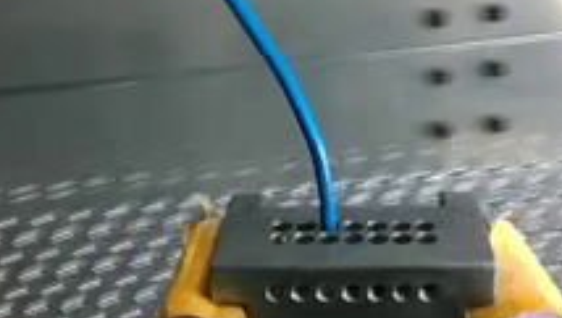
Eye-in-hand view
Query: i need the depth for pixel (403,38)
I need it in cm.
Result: 41.3cm.
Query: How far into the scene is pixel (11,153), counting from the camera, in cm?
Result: 43.4cm.
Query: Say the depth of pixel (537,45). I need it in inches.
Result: 16.2in.
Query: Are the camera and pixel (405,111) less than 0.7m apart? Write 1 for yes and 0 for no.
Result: 1
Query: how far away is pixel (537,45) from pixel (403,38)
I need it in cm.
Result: 7.2cm.
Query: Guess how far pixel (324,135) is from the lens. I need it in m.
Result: 0.427m.
